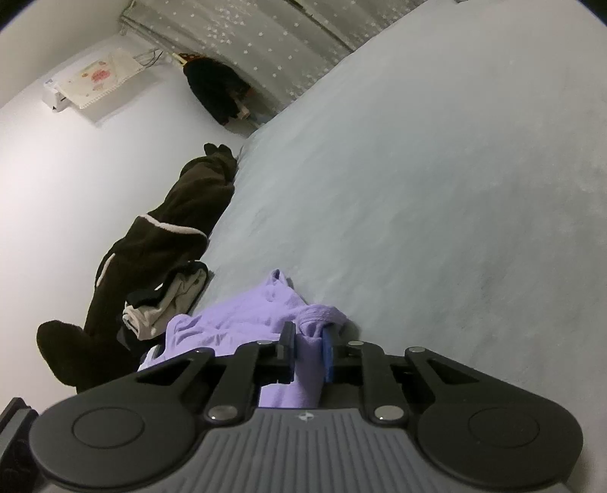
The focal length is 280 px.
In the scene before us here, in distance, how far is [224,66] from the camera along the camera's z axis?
2.06 meters

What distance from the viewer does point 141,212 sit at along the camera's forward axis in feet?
5.54

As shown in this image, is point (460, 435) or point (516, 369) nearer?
point (460, 435)

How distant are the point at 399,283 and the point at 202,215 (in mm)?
770

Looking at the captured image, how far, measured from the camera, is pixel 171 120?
6.590ft

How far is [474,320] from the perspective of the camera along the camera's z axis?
0.367 feet

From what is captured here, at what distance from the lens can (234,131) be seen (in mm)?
2434

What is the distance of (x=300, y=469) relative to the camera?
4.1 cm

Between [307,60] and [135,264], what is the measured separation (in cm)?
217.2

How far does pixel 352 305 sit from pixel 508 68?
273 mm

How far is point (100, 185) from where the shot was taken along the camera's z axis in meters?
1.53

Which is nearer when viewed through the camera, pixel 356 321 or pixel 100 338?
pixel 356 321

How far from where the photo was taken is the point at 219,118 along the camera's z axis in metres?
2.29

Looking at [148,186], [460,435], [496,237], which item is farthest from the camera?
[148,186]

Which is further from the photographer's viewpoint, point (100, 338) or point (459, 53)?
point (100, 338)

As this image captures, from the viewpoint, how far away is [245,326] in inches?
9.52

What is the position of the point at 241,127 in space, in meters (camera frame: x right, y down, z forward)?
(-0.612, -1.312, 2.468)

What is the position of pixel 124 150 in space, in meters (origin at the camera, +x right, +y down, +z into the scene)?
(-1.351, -0.847, 1.690)

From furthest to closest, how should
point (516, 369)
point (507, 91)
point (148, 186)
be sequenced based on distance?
point (148, 186)
point (507, 91)
point (516, 369)

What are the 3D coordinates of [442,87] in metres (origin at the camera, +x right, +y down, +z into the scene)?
(0.157, -0.200, 0.248)

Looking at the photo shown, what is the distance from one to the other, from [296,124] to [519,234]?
0.83 metres

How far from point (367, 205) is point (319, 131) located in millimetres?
366

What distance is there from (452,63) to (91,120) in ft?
7.87
